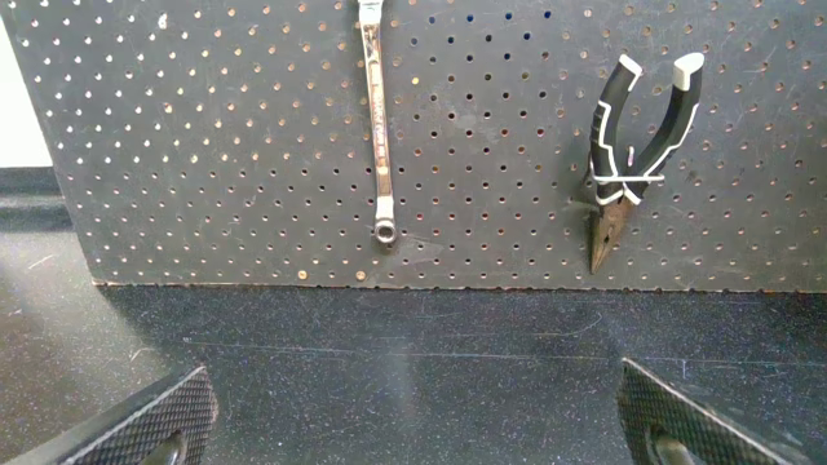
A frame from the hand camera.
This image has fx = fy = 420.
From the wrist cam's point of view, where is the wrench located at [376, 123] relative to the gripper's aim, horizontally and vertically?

left: 0.04 meters; up: 0.01 meters

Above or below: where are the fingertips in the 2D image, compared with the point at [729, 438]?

above

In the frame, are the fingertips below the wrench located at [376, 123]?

yes

